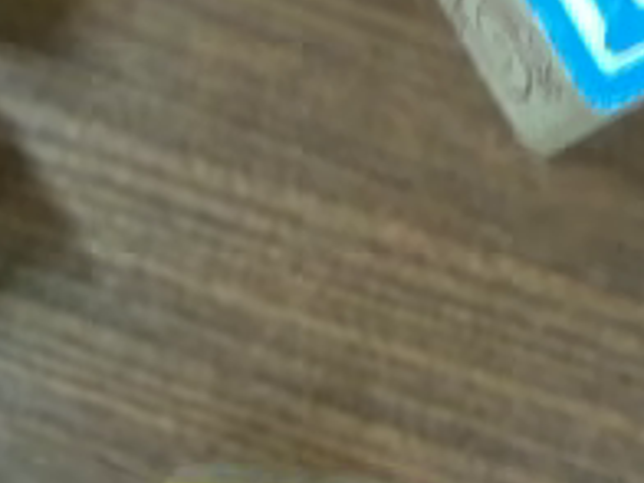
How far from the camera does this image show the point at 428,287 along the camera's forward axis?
0.487ft

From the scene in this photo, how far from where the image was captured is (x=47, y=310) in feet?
0.479

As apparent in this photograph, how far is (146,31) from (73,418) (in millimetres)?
55

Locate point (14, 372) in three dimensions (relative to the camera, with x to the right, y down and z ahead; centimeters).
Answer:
(-4.2, 1.8, 14.5)

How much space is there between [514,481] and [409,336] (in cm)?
2.4

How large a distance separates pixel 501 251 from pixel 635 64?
0.037 m

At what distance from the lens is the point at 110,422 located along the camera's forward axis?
145mm

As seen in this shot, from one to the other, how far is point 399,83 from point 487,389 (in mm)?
44

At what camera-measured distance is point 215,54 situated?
5.94 inches

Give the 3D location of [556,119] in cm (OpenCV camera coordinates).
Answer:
(2.9, -1.5, 13.2)

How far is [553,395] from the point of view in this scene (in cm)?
14.8

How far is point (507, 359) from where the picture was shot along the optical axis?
0.485ft

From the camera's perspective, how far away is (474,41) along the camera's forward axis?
0.481 feet

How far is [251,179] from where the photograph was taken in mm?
149

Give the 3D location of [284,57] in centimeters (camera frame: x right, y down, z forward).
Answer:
(-0.5, -2.6, 15.1)

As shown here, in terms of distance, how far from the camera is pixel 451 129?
0.151 metres
